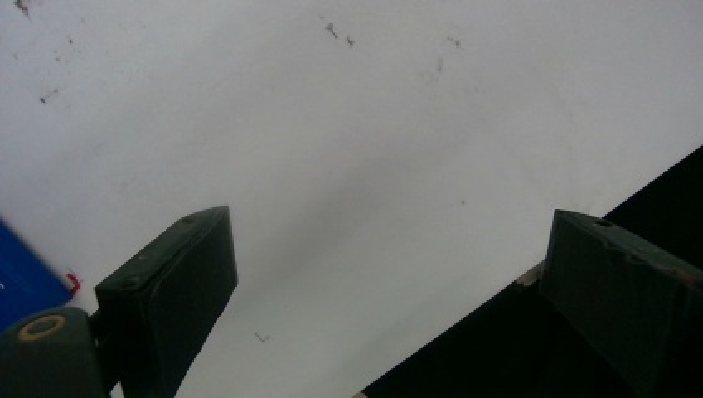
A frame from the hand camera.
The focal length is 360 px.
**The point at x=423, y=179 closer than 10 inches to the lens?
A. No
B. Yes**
B

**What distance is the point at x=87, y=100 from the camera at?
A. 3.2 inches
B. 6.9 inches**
B

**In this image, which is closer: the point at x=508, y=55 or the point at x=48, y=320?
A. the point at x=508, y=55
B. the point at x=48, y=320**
B

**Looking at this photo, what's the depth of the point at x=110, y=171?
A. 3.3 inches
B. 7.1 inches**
B

